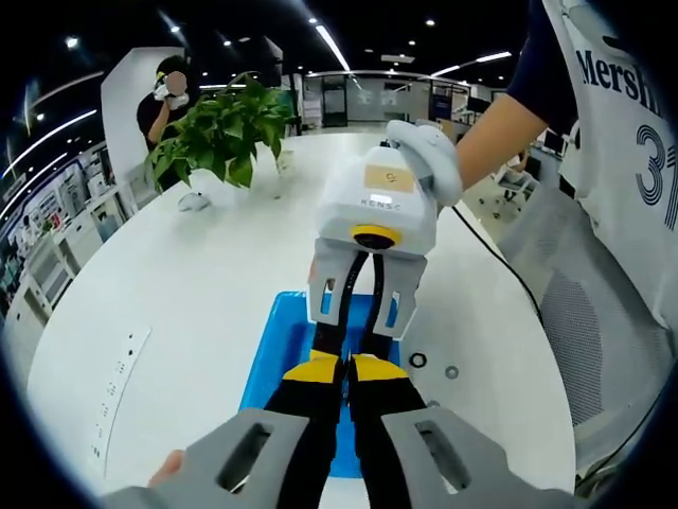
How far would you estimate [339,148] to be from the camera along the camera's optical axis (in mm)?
1023

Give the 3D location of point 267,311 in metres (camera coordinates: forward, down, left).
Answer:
(0.271, 0.072, 0.098)

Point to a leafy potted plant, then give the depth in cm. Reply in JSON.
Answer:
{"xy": [228, 127], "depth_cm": 35.1}

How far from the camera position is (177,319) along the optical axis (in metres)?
0.250

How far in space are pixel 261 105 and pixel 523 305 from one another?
649 mm

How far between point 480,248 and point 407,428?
0.395 meters

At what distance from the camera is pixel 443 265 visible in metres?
0.327

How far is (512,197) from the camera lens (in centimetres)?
235.9

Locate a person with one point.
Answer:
[171,89]

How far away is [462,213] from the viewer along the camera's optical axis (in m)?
0.463

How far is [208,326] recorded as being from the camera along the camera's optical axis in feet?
0.810

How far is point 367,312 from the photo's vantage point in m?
0.226

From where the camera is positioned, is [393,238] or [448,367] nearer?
[393,238]

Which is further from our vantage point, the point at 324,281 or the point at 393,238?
the point at 324,281

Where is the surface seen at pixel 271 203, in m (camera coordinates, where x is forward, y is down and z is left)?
(0.529, -0.130, 0.179)

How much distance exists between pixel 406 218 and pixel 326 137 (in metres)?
1.501

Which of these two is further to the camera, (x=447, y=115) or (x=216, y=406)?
(x=447, y=115)

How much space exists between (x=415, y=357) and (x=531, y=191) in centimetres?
232.1

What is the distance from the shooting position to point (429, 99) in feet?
15.963
